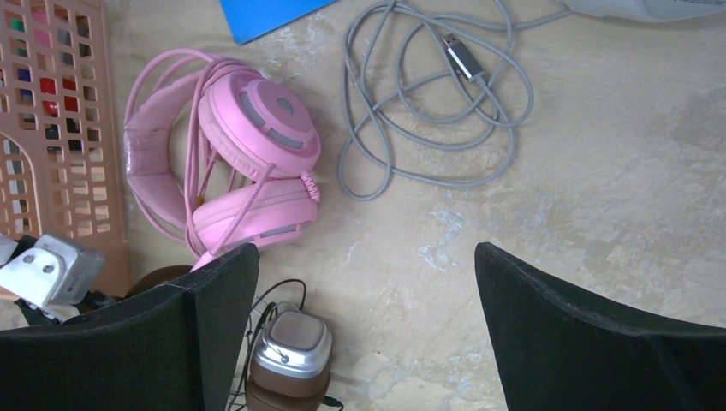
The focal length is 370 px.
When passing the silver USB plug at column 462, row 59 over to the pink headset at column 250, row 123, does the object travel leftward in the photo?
yes
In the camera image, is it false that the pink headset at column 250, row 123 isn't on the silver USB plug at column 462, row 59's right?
no
